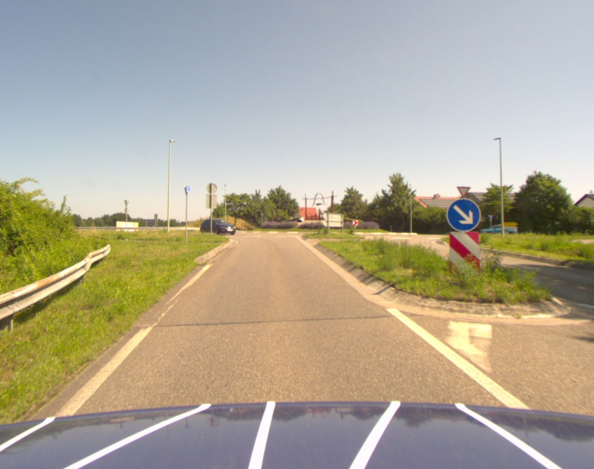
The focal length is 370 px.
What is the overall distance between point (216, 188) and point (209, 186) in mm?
564

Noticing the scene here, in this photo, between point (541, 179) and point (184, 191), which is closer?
point (184, 191)

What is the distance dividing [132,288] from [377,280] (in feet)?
17.3

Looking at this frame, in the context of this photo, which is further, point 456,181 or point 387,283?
point 456,181

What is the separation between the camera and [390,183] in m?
65.8

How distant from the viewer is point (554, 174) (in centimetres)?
5536

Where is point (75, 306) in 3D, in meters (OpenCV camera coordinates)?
(-4.03, 1.29, 6.43)

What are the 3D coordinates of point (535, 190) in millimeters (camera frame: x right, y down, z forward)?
(32833, -6232, 53605)

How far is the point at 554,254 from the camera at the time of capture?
582 inches

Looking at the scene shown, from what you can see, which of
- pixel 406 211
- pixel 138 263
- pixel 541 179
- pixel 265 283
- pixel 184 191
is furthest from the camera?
pixel 406 211

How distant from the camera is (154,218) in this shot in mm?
44500

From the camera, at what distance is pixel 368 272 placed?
341 inches

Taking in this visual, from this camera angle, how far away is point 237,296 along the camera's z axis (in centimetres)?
762

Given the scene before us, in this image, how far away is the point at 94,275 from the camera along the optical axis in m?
10.5

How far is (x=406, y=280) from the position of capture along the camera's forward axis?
24.5 feet

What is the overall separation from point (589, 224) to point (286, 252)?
55.1 m

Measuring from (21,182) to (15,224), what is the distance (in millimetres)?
10799

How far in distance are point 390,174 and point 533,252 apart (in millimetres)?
54542

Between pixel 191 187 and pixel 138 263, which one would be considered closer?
pixel 138 263

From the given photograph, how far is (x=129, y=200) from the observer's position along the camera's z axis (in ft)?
121

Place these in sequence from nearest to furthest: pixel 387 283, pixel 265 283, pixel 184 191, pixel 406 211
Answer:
pixel 387 283, pixel 265 283, pixel 184 191, pixel 406 211

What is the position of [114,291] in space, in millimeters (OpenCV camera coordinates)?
(-3981, 1231, 7755)

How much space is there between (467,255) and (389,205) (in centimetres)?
5947
